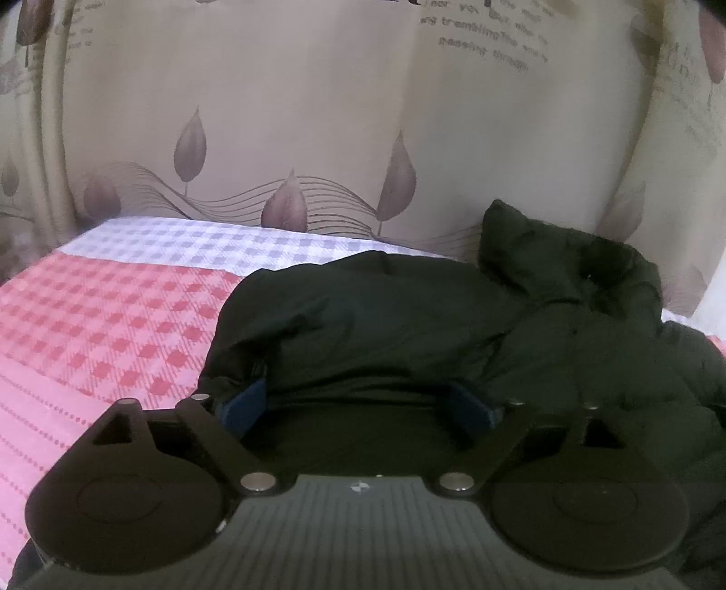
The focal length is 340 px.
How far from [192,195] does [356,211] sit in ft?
0.711

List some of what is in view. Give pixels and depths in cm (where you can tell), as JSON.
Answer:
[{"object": "beige curtain", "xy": [318, 114], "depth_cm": 30.5}, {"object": "large black padded jacket", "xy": [408, 317]}]

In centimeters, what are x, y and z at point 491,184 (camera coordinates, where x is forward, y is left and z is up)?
(29.5, -12.6, 11.3)

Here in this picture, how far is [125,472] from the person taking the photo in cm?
5.3

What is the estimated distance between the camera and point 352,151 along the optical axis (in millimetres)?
320

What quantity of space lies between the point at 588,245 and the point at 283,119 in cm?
33.6

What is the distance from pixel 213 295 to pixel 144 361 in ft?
0.276

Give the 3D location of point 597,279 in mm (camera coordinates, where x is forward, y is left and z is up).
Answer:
(276, -236, 22)

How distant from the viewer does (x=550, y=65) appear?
0.211 meters

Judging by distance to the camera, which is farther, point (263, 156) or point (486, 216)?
point (263, 156)

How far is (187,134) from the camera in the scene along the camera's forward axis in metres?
0.333

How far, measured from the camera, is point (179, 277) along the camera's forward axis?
272mm

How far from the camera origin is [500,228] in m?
0.280

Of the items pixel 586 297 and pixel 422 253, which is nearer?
pixel 586 297

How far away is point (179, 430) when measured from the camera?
0.246 feet

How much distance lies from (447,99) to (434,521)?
0.299 meters

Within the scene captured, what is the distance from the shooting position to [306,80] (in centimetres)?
28.7

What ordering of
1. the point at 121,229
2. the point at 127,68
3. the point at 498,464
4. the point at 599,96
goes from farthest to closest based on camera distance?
the point at 121,229
the point at 127,68
the point at 599,96
the point at 498,464
